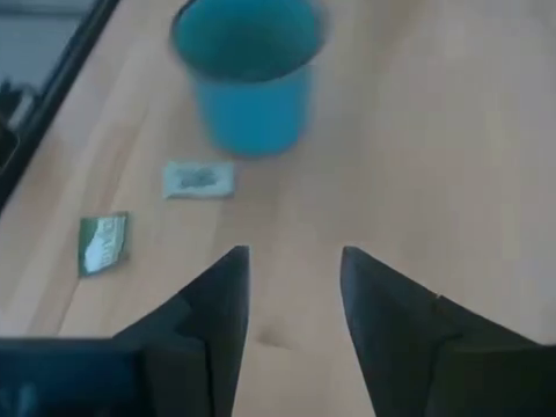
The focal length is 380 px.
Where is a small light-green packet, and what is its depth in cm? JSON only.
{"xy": [102, 235], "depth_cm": 28.7}
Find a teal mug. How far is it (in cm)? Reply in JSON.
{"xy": [246, 42], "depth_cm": 30.9}
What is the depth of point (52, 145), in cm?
33.9
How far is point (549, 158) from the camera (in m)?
0.306
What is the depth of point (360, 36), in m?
0.391
